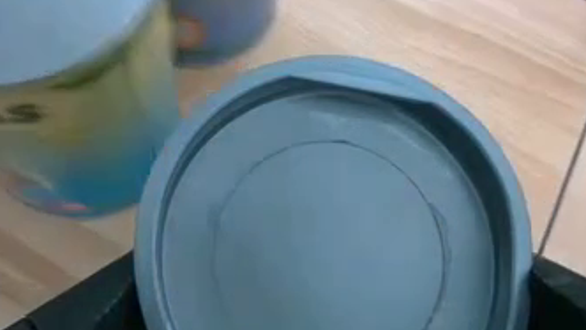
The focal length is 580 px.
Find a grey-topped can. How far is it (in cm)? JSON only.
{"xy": [332, 256], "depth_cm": 9.3}
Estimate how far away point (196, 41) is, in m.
0.200
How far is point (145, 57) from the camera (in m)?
0.126
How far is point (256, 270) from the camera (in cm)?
9.2
